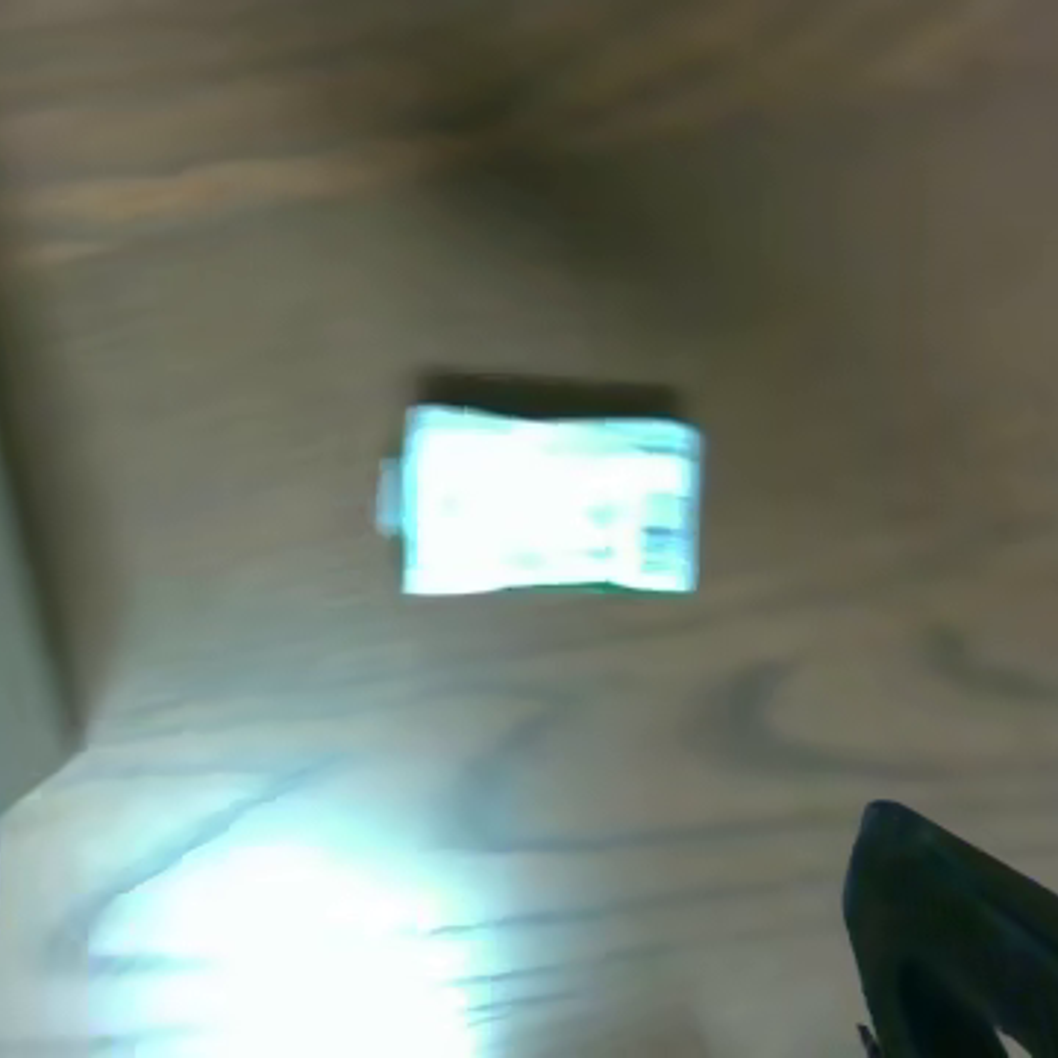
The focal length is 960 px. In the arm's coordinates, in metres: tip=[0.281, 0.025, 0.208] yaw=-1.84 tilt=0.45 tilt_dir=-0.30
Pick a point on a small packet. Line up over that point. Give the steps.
Small packet: pixel (551, 506)
Going straight down, the gripper lands at: (402, 644)
Error right in the picture ≈ 0.046 m
Error up in the picture ≈ 0.045 m
Picture right, in the arm's axes = (cos(yaw), sin(yaw)) = (cos(-1.84), sin(-1.84)) = (-0.266, -0.964)
Picture up, in the arm's axes = (-sin(yaw), cos(yaw)) = (0.964, -0.266)
Move = error right × picture right + error up × picture up = 0.046 × (-0.266, -0.964) + 0.045 × (0.964, -0.266) = (0.031, -0.056) m
Goal = tip + move = (0.281, 0.025) + (0.031, -0.056) = (0.312, -0.031) m
Distance to move = √(0.031² + (-0.056)²) = 0.064 m
Lined up already (within 0.02 m)? 0.064 ≥ 0.02, so no
